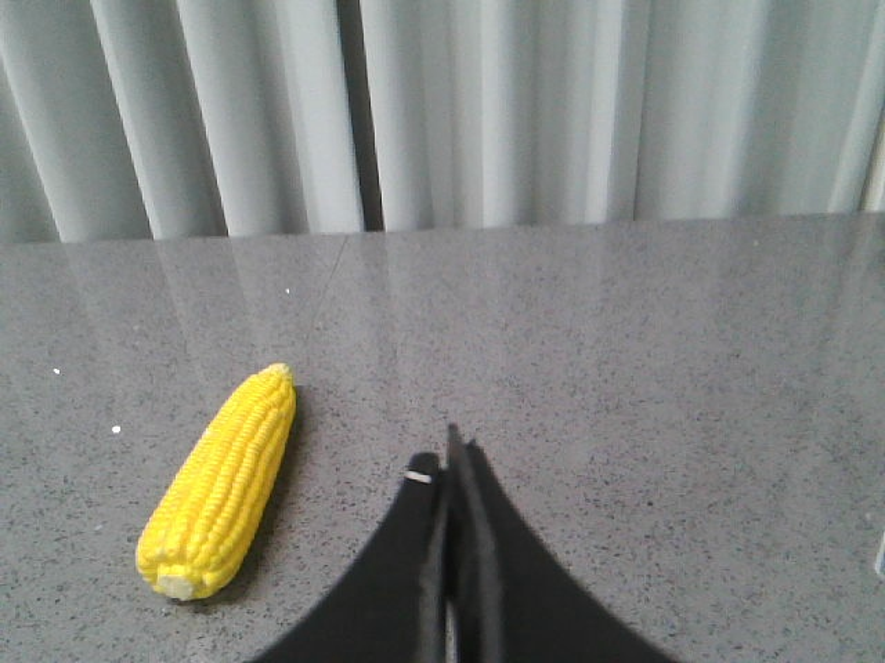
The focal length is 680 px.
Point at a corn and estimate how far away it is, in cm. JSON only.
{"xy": [195, 542], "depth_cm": 32.8}
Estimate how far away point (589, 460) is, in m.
0.422
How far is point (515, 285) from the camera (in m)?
0.634
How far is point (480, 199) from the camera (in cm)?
76.0
